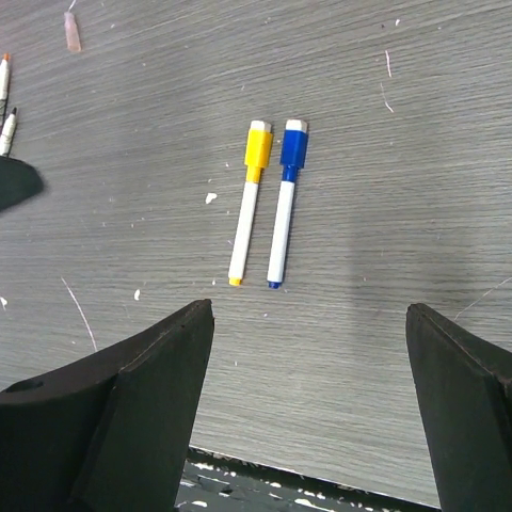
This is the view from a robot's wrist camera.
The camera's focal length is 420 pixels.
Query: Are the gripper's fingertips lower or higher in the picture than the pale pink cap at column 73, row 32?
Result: The gripper's fingertips are lower in the picture.
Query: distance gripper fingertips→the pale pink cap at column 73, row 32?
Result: About 0.375 m straight-line.
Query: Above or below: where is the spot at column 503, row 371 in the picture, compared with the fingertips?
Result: The spot at column 503, row 371 appears below the fingertips in the picture.
